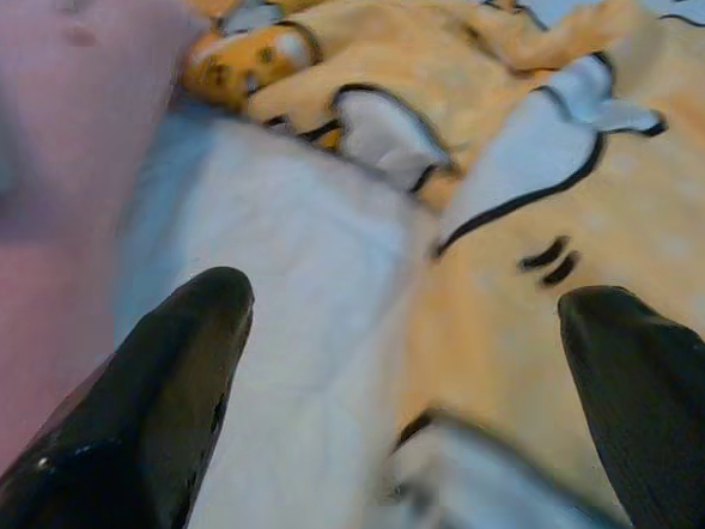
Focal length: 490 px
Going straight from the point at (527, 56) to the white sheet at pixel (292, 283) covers 243 mm.
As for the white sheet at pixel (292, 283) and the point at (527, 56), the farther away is the point at (527, 56).
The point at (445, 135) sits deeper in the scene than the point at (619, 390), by 216 mm.
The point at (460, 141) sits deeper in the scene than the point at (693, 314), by 112 mm.
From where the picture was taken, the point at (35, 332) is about 183 mm away.
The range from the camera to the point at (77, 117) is 238 mm.
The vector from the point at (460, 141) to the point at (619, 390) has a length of 237 mm.
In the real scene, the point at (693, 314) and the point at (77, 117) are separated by 286 mm, point to point.
